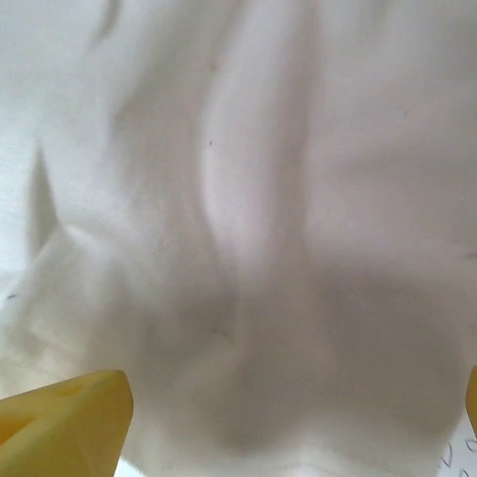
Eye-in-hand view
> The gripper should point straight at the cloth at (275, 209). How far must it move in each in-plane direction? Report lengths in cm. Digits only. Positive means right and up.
[-0.6, 3.5]
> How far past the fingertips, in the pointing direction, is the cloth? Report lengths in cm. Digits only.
2.8
